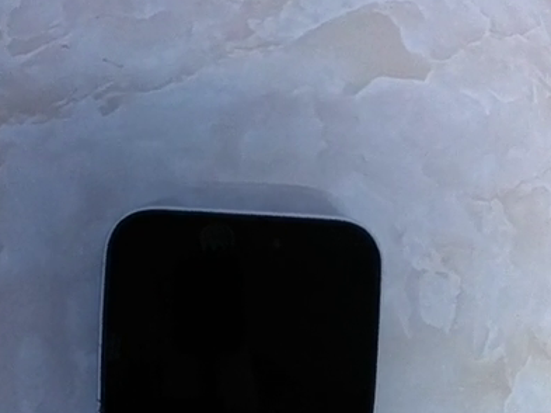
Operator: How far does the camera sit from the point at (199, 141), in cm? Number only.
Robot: 13.5
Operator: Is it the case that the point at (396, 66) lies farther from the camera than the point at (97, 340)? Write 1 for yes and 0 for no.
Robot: 1
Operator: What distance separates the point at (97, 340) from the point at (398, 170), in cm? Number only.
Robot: 9.7
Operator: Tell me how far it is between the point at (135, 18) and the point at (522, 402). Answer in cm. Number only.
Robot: 16.9
